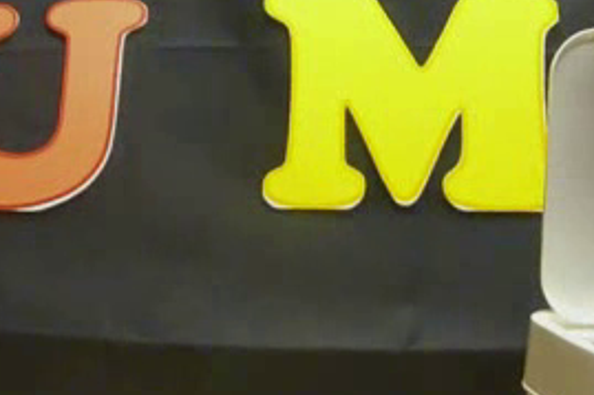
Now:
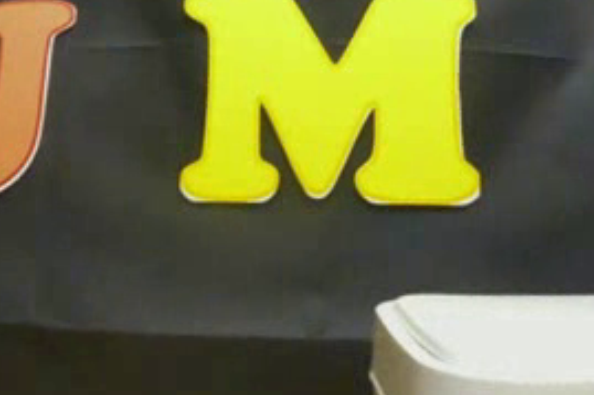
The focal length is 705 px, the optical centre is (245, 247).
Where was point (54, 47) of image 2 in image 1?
[125, 47]
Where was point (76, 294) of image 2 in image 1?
[155, 306]
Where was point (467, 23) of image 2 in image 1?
[550, 26]
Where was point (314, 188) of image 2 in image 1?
[402, 195]
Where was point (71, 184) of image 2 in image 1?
[146, 190]
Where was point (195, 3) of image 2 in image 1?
[274, 2]
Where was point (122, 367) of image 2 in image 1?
[204, 381]
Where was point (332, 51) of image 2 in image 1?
[417, 54]
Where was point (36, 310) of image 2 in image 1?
[112, 322]
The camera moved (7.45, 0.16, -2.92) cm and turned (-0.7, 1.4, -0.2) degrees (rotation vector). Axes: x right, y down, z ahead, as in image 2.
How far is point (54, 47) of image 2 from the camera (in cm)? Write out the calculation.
Match in image 1: (125, 47)
Lens distortion: too large to triangulate
Estimated depth ≈ 78.3 cm
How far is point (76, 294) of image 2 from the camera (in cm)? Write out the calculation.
Match in image 1: (155, 306)
Lens distortion: too large to triangulate
Estimated depth ≈ 76.9 cm
